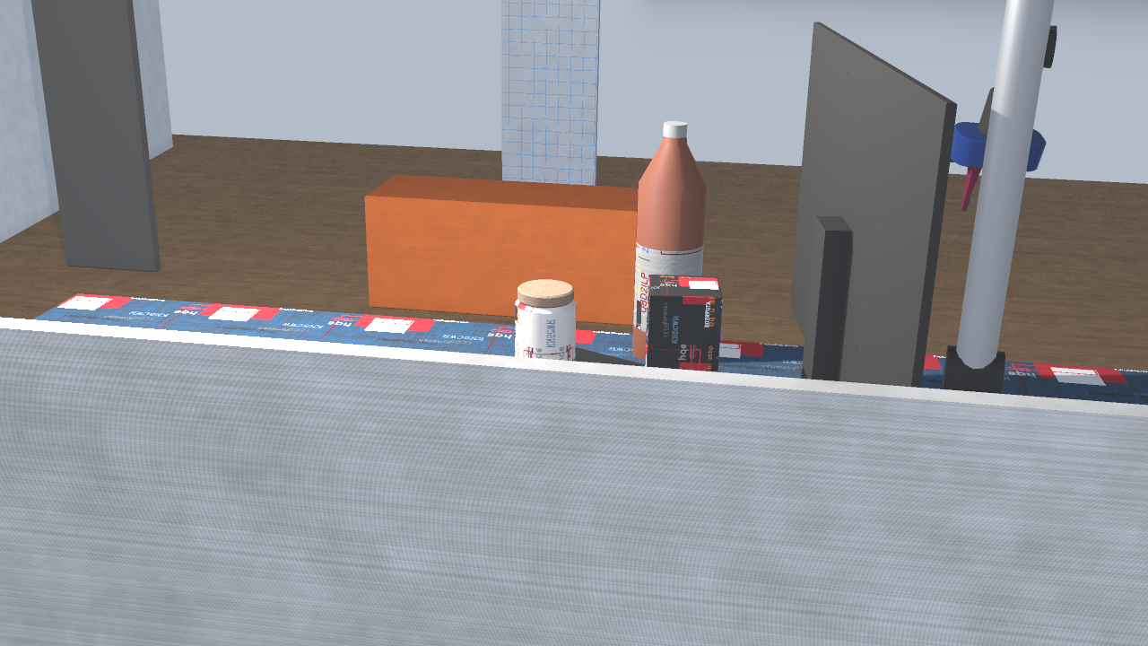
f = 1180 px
the jar at x=545, y=320 distance from lens: 1.40 m
the spot at pixel x=364, y=578 distance from lens: 0.86 m
the bottle at x=667, y=222 distance from lens: 1.50 m
